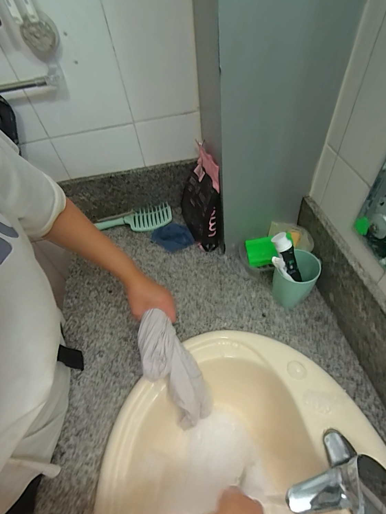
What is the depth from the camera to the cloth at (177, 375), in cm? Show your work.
Edges: (141, 317), (205, 418)
Actual size parallel to the image plane ~ 22.4 cm
Size in pixels = sqrt((205 - 141)**2 + (418 - 317)**2) = 120 px
Focal length ~ 270 px
Depth = focal length * actual size / size in pixels = 270 * 22.4 / 120 = 50.4 cm
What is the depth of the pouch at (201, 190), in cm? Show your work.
Edges: (198, 142), (203, 250)
Actual size parallel to the image plane ~ 27.5 cm
Size in pixels = sqrt((203 - 198)**2 + (250 - 142)**2) = 108 px
Depth = focal length * actual size / size in pixels = 270 * 27.5 / 108 = 68.8 cm
